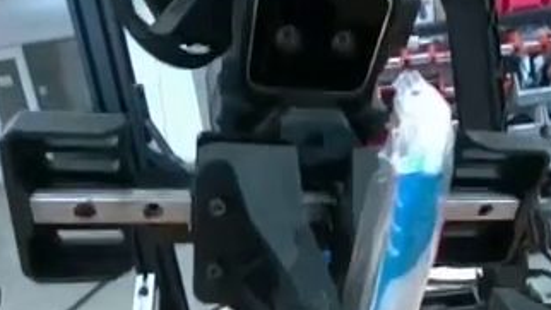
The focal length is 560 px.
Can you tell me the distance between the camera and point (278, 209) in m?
0.17

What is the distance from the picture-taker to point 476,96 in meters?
0.51

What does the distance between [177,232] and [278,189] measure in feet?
0.15

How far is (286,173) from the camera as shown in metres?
0.17

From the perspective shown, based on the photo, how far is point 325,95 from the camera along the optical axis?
20.1cm

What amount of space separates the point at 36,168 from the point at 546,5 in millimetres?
2179

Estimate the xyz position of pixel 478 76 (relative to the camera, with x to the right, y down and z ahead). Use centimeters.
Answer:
(18.8, -7.3, 50.2)

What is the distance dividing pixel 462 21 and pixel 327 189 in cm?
36.2

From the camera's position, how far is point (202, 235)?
0.18m

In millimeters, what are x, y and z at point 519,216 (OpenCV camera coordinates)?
(95, 24, 205)

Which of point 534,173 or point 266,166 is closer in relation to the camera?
point 266,166

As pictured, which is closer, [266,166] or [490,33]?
[266,166]

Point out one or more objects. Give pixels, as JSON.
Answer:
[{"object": "toothbrush", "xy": [385, 249]}]

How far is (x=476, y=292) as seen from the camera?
582 millimetres

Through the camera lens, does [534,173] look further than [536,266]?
No

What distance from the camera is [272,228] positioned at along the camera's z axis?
163 mm

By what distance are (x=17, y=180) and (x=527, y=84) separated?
83.29 inches

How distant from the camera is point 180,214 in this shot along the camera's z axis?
0.19 meters
